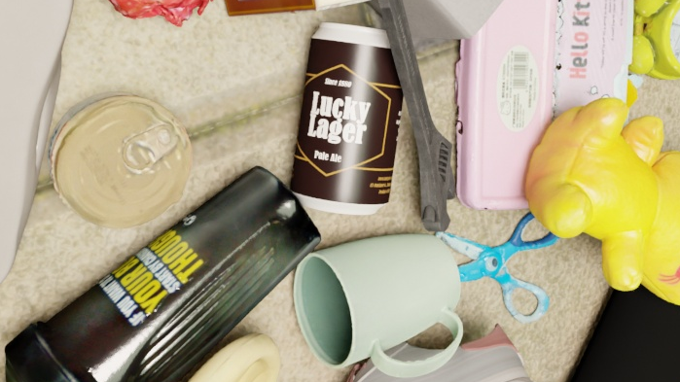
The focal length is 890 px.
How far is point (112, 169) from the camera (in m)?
0.558
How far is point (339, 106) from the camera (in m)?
0.600
